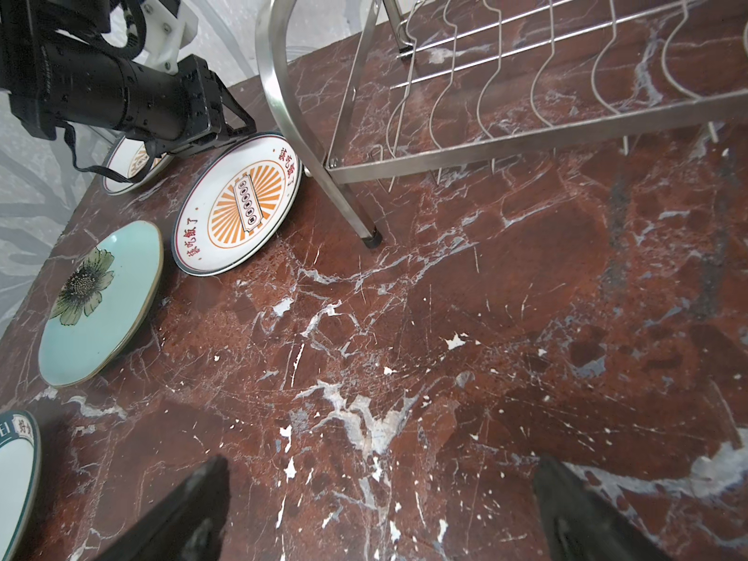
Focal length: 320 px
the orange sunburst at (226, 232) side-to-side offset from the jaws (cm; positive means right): -17.4
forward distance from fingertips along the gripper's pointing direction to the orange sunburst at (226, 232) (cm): 28.4
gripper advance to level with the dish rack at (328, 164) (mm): 154
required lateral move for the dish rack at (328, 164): left
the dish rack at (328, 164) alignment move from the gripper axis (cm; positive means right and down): (-3.5, -6.1)
